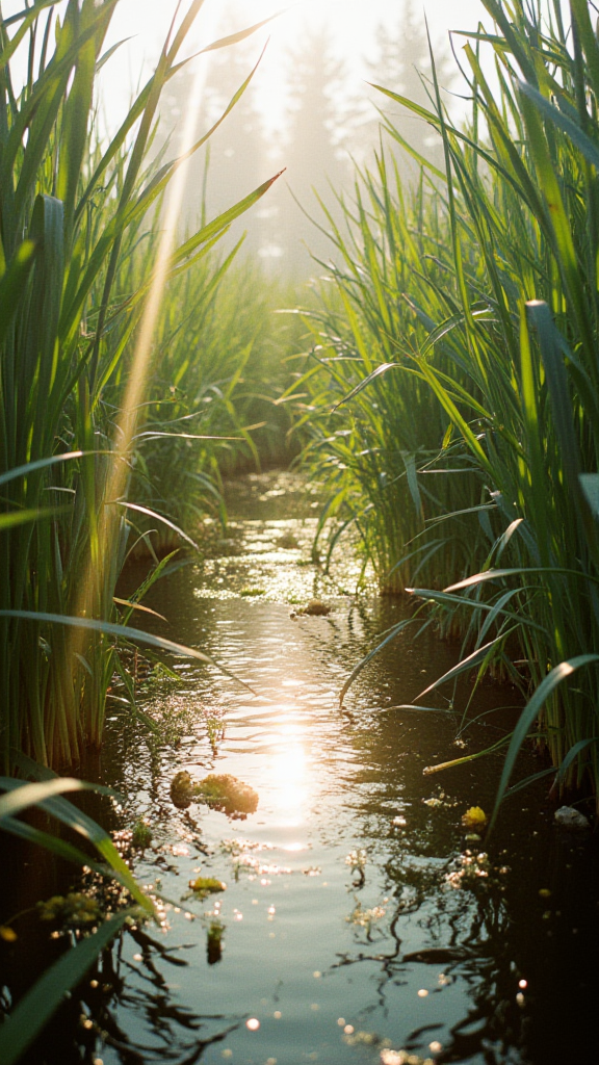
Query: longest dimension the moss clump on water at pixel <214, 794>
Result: 14 cm
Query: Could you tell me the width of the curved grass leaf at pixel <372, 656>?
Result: 1 cm
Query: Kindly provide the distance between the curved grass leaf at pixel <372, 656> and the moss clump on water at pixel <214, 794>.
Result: 34 cm
